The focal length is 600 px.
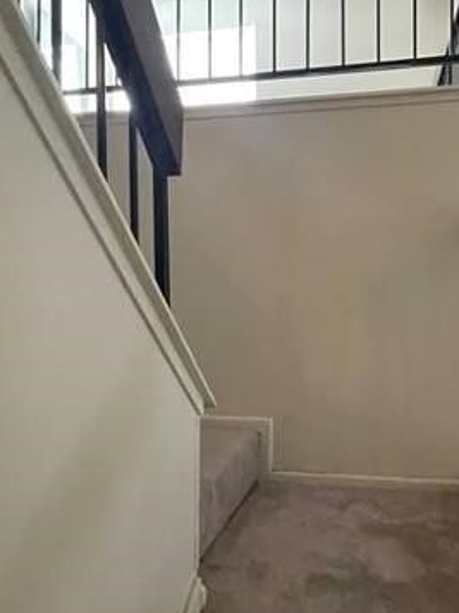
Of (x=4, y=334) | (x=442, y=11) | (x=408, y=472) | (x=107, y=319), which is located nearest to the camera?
(x=4, y=334)

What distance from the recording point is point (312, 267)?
2051 millimetres

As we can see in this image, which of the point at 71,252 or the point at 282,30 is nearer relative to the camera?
the point at 71,252

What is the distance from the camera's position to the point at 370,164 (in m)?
2.01

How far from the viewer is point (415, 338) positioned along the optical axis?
6.41ft

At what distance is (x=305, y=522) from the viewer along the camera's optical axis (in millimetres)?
1603

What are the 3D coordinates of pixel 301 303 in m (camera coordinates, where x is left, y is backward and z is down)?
(-0.25, -2.05, -0.01)

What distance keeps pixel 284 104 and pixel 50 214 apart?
4.93ft

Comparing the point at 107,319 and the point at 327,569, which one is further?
the point at 327,569

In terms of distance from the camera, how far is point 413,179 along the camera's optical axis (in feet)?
6.47

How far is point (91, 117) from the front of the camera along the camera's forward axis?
2.27 metres

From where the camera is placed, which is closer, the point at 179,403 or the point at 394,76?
the point at 179,403

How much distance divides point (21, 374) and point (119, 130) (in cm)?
184

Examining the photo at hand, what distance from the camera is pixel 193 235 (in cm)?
217

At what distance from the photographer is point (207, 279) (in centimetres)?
214

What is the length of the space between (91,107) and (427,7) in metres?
2.82

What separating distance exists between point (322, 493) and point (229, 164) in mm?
1157

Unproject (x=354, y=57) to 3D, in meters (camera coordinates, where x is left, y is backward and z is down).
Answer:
(-0.92, -4.30, -1.80)

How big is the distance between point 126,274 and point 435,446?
136 cm

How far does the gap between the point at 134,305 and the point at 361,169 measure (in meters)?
1.29

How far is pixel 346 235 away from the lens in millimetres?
2027

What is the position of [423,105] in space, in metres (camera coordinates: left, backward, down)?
(-0.65, -1.96, -0.67)

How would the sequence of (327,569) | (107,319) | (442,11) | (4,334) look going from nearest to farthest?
1. (4,334)
2. (107,319)
3. (327,569)
4. (442,11)
